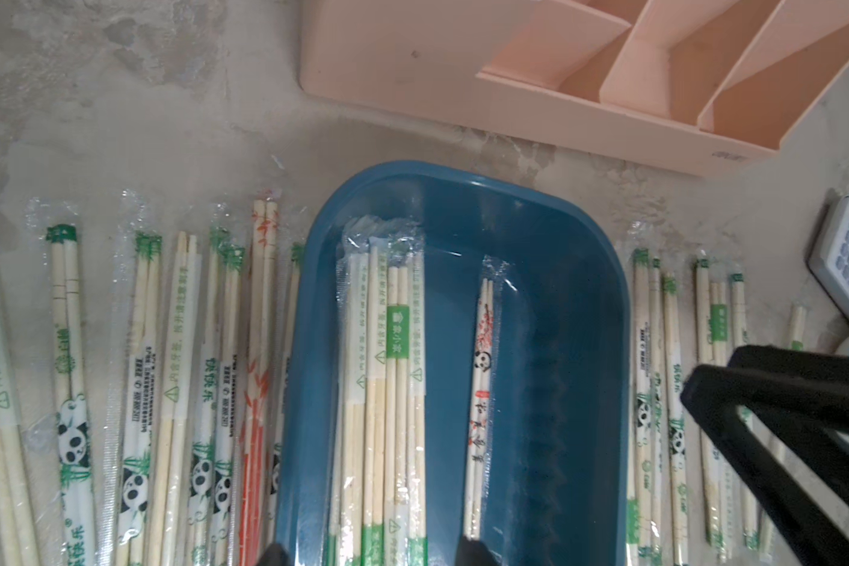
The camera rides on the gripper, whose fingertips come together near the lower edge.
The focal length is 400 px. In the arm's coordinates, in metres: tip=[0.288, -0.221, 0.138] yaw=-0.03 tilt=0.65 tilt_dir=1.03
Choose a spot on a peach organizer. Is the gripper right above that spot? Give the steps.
Peach organizer: at (669, 76)
Spot straight below the gripper: (305, 470)
Offset right in the picture ≈ 0.226 m
Offset up in the picture ≈ 0.220 m
Picture right, in the arm's axes = (cos(yaw), sin(yaw)) = (cos(-0.03), sin(-0.03)) = (1.000, -0.030)
Picture up, in the arm's axes = (-sin(yaw), cos(yaw)) = (0.030, 1.000)
Move = offset right × picture right + offset up × picture up = 0.226 × (1.000, -0.030) + 0.220 × (0.030, 1.000) = (0.233, 0.213) m
Target = tip + move = (0.288, -0.221) + (0.233, 0.213) = (0.521, -0.008) m
Length of the move = √(0.233² + 0.213²) = 0.316 m
Lined up (within 0.02 m)? 0.316 ≥ 0.02, so no
